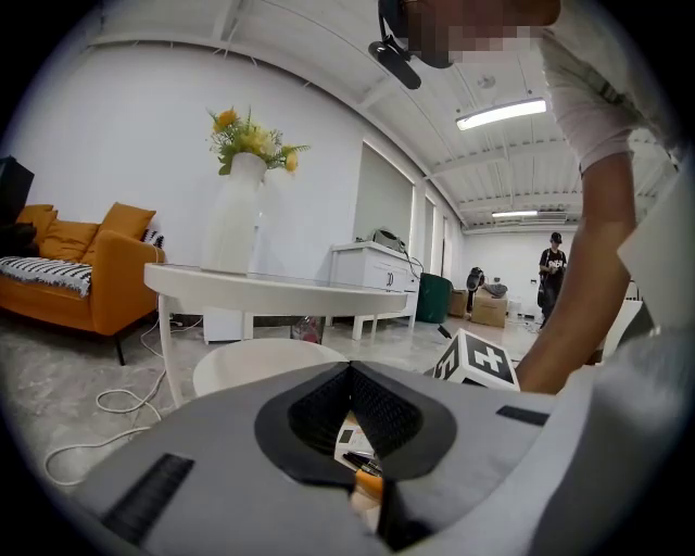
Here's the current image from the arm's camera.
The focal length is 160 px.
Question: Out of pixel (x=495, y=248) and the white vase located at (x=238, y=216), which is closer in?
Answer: The white vase located at (x=238, y=216) is closer.

